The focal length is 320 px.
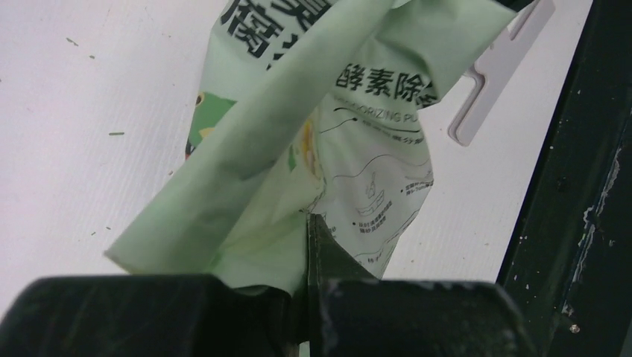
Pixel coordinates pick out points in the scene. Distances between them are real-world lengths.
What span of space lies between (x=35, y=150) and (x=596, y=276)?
49.3 centimetres

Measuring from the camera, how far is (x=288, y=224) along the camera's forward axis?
0.399ft

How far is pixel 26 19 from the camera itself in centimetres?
24.5

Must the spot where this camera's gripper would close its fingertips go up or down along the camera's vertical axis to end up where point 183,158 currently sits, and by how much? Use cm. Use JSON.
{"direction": "up", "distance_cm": 3.5}

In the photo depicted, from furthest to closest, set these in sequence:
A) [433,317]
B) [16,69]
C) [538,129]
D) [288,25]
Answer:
[538,129]
[16,69]
[288,25]
[433,317]

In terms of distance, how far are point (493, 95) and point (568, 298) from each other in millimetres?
200

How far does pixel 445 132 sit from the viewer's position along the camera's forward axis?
11.08 inches

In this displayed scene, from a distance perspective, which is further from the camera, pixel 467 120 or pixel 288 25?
pixel 467 120

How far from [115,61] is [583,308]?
45.9 cm

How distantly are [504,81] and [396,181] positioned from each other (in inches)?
7.14

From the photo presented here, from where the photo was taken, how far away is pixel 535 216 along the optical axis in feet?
0.963

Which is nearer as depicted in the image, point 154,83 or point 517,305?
point 154,83

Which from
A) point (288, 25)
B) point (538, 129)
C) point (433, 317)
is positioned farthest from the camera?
point (538, 129)

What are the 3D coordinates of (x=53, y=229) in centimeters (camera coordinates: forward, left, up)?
(25.0, 20.9, -3.7)

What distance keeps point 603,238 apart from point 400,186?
25.4cm

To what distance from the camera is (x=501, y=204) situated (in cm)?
28.9

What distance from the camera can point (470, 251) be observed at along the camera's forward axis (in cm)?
28.7

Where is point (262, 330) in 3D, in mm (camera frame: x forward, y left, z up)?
(54, 10, -25)

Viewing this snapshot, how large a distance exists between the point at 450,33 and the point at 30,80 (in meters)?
0.300

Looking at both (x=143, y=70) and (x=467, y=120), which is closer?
(x=143, y=70)

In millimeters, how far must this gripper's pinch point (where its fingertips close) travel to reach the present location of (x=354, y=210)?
32

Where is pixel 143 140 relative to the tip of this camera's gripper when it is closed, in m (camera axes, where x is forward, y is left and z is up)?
(0.106, 0.136, 0.050)

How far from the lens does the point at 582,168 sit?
0.296m

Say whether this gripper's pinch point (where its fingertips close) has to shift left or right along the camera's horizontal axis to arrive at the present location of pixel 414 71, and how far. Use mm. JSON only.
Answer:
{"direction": "right", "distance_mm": 44}

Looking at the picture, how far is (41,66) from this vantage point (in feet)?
0.809

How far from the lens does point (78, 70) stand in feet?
0.818

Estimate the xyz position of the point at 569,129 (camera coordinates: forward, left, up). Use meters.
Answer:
(0.295, -0.230, 0.049)
